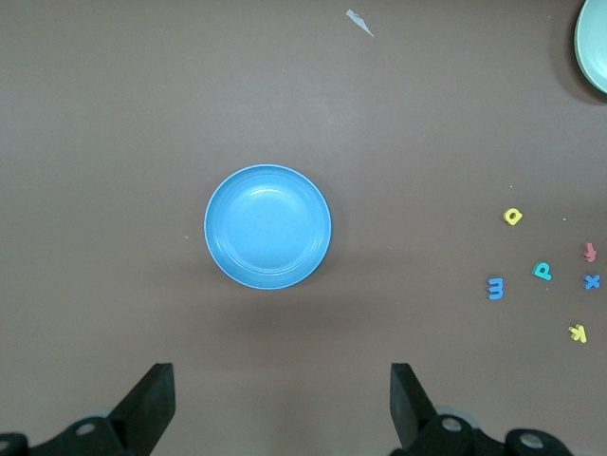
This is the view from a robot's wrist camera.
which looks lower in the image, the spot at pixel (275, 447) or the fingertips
In the image, the spot at pixel (275, 447) appears lower than the fingertips.
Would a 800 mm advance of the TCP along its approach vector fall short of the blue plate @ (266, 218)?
no
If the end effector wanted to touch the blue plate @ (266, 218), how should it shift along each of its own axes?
It's 2.1 in left, 1.9 in up and 16.9 in forward in the gripper's frame.
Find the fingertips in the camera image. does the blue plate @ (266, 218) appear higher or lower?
The blue plate @ (266, 218) is higher in the camera image.
